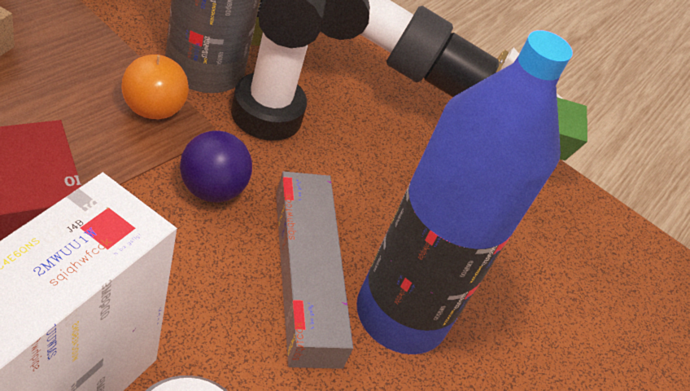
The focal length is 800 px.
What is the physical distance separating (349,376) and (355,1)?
1.179 feet

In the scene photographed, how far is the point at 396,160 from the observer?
33.92 inches

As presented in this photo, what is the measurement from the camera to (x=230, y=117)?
840 millimetres

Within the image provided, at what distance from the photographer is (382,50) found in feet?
3.23

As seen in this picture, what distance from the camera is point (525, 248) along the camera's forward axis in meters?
0.82

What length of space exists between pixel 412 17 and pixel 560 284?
30.4 cm

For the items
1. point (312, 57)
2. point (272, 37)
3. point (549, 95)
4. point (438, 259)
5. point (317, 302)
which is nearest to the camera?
point (549, 95)

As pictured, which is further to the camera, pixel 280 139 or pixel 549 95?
pixel 280 139

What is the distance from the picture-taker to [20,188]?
64.9 centimetres

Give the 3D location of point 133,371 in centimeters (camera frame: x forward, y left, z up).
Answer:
(60.6, 16.1, -13.3)

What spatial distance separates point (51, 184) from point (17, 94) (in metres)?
0.17

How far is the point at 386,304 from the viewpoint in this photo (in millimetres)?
669

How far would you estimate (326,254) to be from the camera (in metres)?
0.71

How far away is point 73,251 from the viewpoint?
1.586ft

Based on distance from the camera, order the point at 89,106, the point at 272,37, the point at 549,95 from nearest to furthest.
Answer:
the point at 549,95
the point at 272,37
the point at 89,106

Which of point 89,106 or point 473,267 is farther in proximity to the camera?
point 89,106

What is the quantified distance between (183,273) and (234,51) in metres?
0.25

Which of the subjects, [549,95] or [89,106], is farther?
[89,106]

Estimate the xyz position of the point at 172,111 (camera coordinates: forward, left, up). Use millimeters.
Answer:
(787, 170, 83)

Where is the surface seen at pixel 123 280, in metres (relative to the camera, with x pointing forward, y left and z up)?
(0.492, 0.137, -0.052)

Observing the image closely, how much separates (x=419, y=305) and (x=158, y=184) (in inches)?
10.99

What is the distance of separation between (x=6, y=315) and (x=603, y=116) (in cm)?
191.2

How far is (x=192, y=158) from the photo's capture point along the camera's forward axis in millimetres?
717
